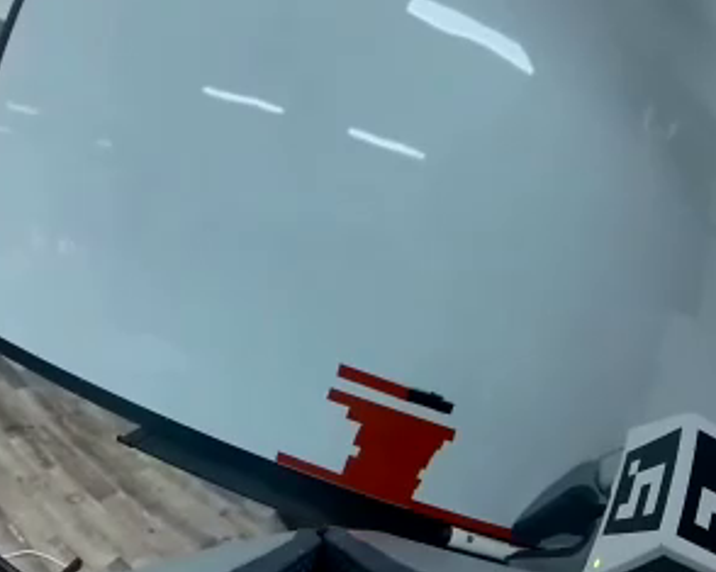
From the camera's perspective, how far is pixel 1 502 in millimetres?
760

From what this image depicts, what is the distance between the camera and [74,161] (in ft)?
0.939

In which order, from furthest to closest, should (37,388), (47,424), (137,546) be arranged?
(37,388)
(47,424)
(137,546)

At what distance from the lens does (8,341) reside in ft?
0.980

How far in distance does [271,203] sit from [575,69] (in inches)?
10.08

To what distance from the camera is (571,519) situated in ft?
0.757

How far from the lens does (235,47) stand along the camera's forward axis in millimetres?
272

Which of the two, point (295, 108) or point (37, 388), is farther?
point (37, 388)

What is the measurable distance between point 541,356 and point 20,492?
1.564 m

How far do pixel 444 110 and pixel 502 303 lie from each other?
14.5 centimetres

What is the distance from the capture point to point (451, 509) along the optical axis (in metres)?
0.269

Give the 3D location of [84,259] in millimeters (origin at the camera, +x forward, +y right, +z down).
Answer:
(288, -251, -33)

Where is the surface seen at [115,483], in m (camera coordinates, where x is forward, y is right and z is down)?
(1.050, -0.889, 0.712)

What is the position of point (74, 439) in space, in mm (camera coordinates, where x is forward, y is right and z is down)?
(1164, -1171, 608)

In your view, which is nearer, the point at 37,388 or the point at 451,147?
the point at 451,147

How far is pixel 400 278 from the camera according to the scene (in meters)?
0.269

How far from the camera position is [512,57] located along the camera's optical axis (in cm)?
25.7

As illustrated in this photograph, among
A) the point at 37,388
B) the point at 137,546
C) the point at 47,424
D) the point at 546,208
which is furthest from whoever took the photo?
the point at 37,388

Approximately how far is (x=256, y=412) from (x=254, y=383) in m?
0.025

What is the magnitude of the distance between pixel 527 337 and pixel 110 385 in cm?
36.2

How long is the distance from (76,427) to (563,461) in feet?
5.754

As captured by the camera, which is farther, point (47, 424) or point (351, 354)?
point (47, 424)

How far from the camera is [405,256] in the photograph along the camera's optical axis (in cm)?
26.8
